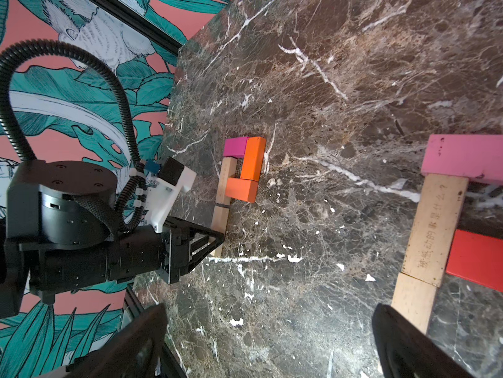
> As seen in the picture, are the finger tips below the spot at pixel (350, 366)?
no
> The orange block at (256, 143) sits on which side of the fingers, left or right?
left
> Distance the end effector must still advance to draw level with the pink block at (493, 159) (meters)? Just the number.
0.074
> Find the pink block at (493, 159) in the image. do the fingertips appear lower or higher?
lower
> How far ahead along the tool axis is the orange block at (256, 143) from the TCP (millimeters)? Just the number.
248
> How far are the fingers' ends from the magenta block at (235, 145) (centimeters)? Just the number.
28.8
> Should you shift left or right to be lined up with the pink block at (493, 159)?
right
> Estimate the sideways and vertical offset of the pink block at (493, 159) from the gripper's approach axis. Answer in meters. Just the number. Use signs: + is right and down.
(0.149, -0.045)
